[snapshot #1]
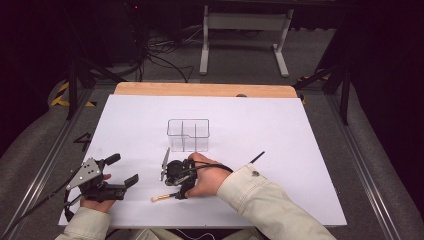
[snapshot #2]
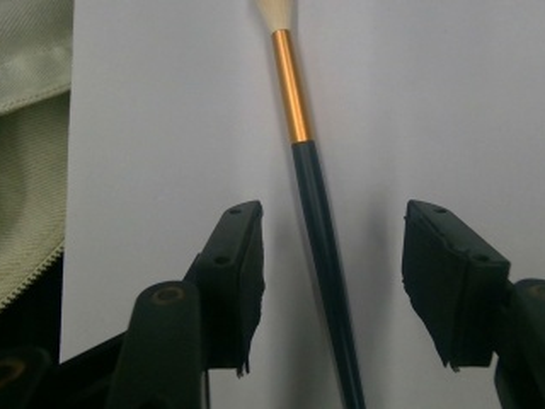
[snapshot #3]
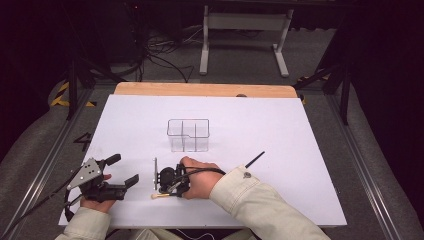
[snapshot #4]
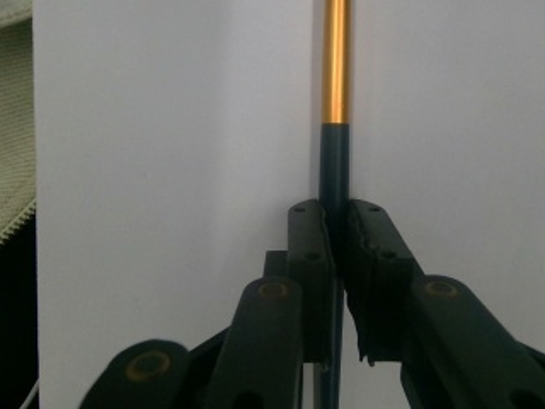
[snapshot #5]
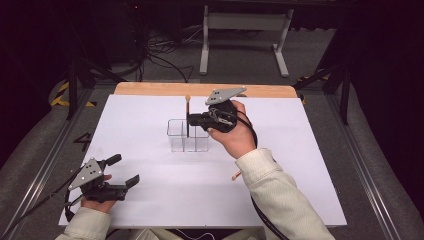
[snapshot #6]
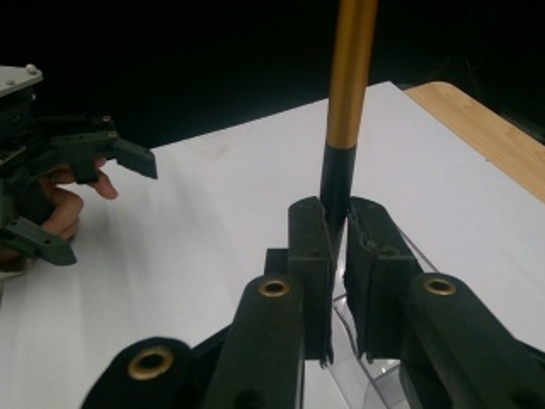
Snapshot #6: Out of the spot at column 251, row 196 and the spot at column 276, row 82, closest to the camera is the spot at column 251, row 196.
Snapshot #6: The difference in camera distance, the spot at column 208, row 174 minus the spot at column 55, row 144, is 124mm.
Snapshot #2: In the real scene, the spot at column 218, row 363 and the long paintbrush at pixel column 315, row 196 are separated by 62mm, point to point.
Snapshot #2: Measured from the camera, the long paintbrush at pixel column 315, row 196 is 119mm away.
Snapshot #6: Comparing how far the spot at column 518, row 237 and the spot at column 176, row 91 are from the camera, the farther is the spot at column 176, row 91.
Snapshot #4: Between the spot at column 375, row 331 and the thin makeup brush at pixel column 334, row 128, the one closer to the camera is the spot at column 375, row 331.
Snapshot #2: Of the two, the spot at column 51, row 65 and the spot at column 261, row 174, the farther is the spot at column 51, row 65.
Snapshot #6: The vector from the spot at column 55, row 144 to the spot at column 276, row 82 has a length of 722mm.
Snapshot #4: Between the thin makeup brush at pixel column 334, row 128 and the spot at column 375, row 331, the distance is 54mm.
